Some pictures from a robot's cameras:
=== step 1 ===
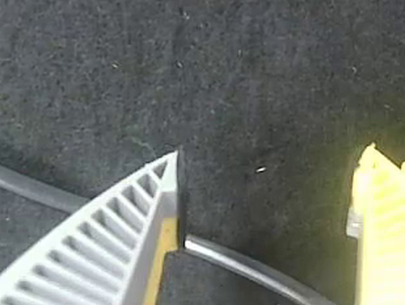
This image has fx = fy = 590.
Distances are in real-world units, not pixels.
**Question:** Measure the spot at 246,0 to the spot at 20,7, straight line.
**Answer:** 0.059 m

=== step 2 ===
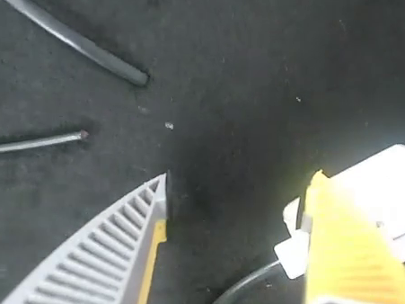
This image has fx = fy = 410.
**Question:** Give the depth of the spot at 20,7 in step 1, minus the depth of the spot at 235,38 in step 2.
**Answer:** 0.021 m

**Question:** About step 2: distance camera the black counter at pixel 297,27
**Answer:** 0.137 m

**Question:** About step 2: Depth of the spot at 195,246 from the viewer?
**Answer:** 0.144 m

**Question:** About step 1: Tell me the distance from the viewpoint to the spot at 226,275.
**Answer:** 0.152 m

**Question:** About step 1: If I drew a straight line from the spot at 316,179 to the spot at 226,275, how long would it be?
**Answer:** 0.032 m

